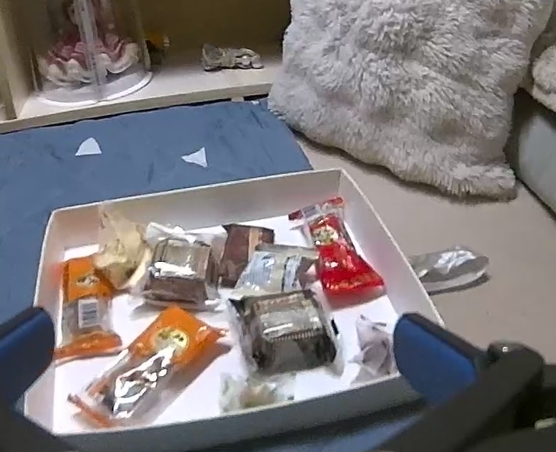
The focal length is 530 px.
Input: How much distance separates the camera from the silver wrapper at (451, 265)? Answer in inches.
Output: 20.8 in
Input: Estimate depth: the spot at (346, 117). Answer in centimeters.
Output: 65.5 cm
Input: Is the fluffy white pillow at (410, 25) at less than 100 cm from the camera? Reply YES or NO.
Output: YES
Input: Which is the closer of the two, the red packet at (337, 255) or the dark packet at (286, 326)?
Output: the dark packet
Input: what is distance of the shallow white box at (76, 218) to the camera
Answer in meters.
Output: 0.522 m
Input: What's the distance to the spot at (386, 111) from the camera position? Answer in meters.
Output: 0.619 m
